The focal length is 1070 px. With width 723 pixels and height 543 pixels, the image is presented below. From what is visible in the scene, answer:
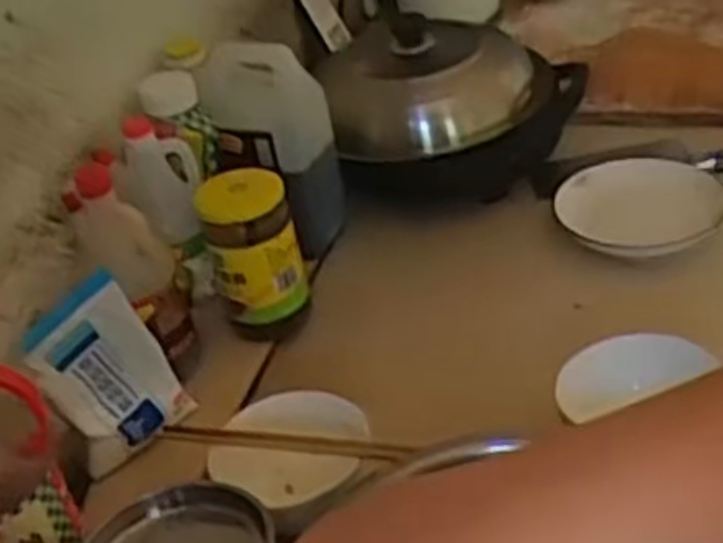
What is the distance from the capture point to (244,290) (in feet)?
3.350

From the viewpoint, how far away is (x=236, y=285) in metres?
1.021

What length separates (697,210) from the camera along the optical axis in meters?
1.153

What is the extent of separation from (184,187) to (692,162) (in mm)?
557

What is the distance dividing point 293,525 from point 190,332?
0.903ft

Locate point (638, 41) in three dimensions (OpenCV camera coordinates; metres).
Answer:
(0.375, -0.311, 1.431)

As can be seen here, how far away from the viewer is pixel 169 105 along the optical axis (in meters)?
1.054

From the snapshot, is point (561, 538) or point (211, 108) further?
point (211, 108)

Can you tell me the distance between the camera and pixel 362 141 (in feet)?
3.907

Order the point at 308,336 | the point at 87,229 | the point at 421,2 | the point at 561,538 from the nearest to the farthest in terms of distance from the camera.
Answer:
the point at 561,538 → the point at 87,229 → the point at 308,336 → the point at 421,2

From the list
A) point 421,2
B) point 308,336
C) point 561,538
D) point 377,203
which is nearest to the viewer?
point 561,538

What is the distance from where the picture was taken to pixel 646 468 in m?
0.305

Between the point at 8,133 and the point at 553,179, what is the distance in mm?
604

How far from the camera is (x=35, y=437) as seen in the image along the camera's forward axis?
2.525 feet

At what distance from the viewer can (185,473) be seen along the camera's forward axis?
0.934 m

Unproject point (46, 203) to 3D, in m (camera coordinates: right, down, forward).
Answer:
(-0.277, -0.060, 0.960)

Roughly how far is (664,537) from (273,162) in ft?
2.747

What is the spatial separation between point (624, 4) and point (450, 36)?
0.513 meters

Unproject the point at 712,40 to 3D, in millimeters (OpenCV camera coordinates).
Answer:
(483, -319, 1451)

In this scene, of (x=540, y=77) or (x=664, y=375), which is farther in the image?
(x=540, y=77)

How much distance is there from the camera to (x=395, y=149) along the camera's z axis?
119.1 cm

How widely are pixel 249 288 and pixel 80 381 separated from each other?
0.595 feet

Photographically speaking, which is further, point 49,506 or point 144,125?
point 144,125
